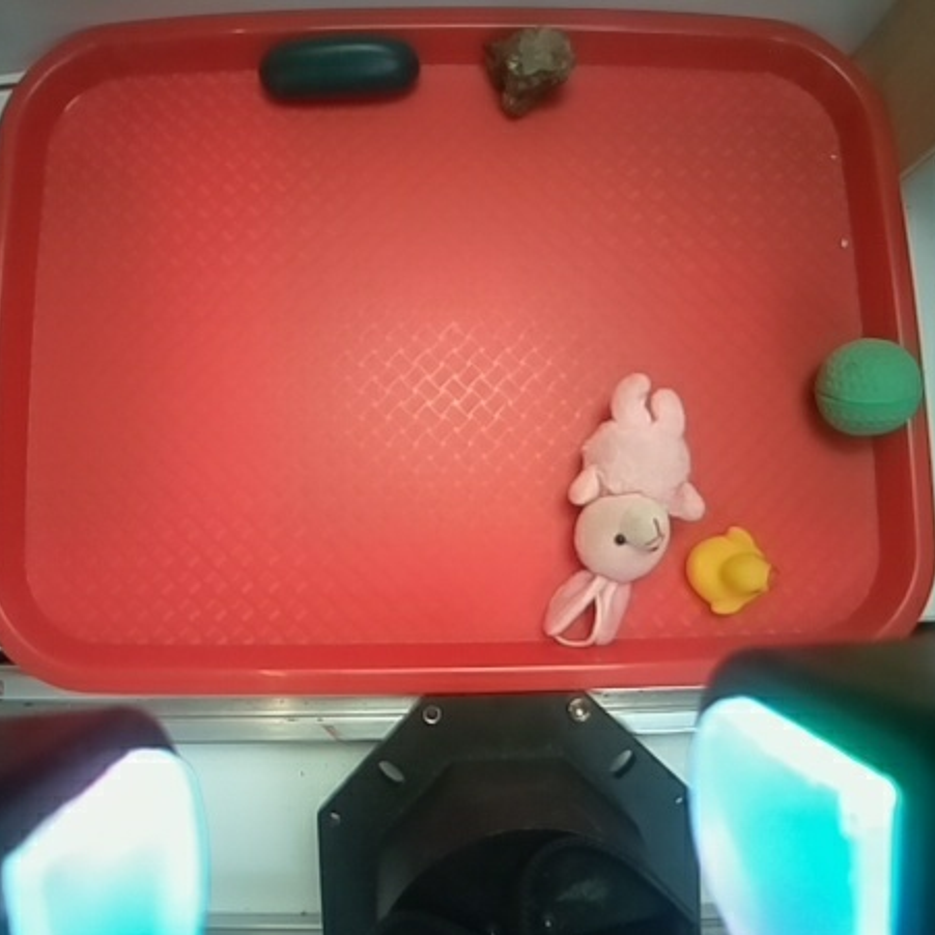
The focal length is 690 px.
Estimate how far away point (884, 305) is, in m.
0.308
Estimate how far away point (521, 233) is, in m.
0.320
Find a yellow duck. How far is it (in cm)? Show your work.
Location: (726, 564)
Opposite edges: (695, 592), (759, 549)
Size in pixels = sqrt((759 - 695)^2 + (592 - 549)^2) = 77 px
True size: about 3.3 cm
Distance from the camera = focal length * true size / size in pixels = 690 * 3.3 / 77 = 29.6 cm
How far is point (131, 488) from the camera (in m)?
0.306
